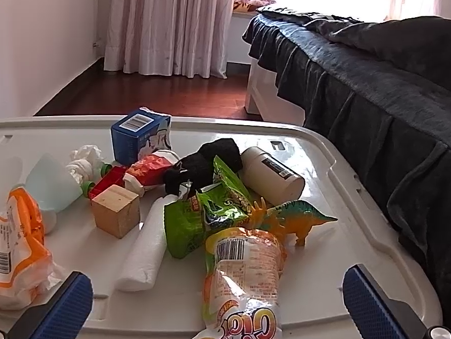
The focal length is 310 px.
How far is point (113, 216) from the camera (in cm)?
28.2
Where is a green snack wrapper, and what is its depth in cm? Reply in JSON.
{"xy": [210, 220], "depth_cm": 26.9}
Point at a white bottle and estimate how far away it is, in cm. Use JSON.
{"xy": [273, 175], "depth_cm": 34.2}
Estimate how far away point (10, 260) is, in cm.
21.7
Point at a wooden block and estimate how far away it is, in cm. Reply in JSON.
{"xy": [114, 210], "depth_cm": 27.9}
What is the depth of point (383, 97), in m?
0.40
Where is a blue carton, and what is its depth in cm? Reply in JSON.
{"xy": [139, 134], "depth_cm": 36.5}
